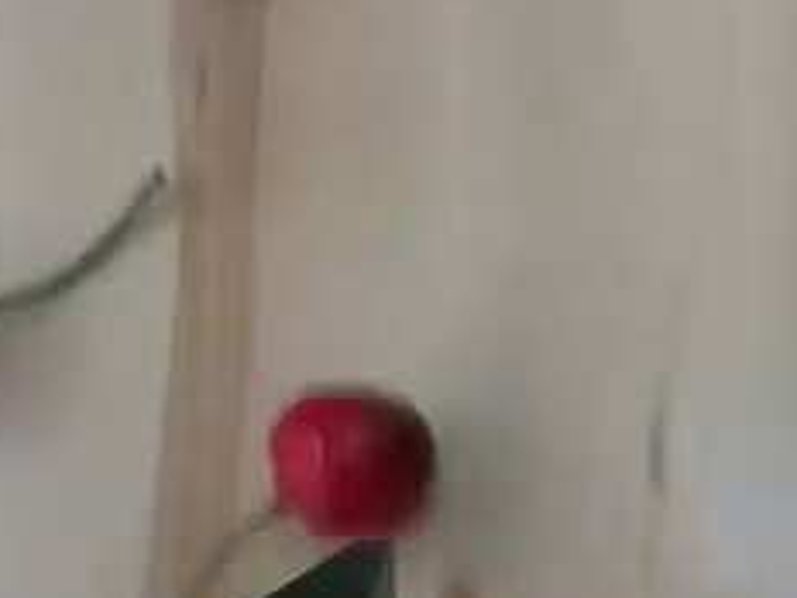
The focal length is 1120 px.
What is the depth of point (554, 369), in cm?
17.0
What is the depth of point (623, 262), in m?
0.173
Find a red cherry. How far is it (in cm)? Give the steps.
Position in the image: (355, 438)
Endpoints: (273, 463), (434, 463)
Span in the image = 434 - 273 = 161 px
Actual span ≈ 2.2 cm
Depth = focal length × actual span / span in the image = 1120 × 2.2 / 161 = 15.3 cm
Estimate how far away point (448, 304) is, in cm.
17.3
